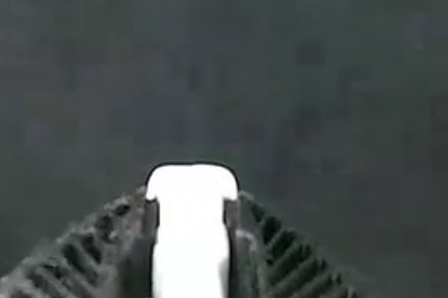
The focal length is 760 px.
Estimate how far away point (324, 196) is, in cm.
21.8
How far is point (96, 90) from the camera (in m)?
0.227
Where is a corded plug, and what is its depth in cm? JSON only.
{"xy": [189, 271], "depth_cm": 11.6}
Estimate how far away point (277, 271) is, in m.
0.109
